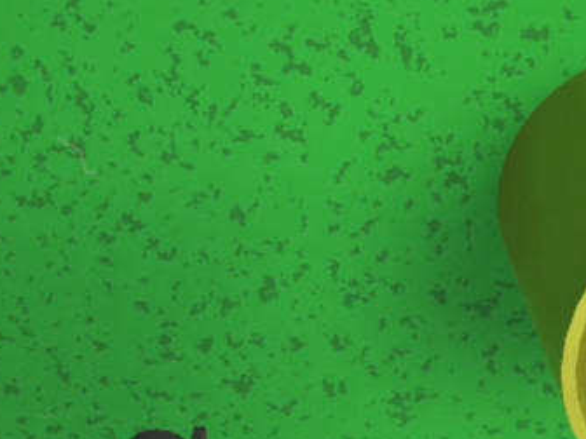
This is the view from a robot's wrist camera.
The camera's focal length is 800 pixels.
Between the spot at pixel (290, 277) and the spot at pixel (569, 333), which is further from where the shot was taken? The spot at pixel (290, 277).
Give me the depth of the spot at pixel (225, 243). Use inches. ~10.2 inches.
Please report the distance between the lens and the spot at pixel (232, 136). Use inches. ~9.6 inches.
How far does the spot at pixel (246, 37) lie from the point of view of this shot? Use inches. ~9.1 inches.
camera to the spot at pixel (159, 103) distance pls
Use inches. ~9.5 inches.
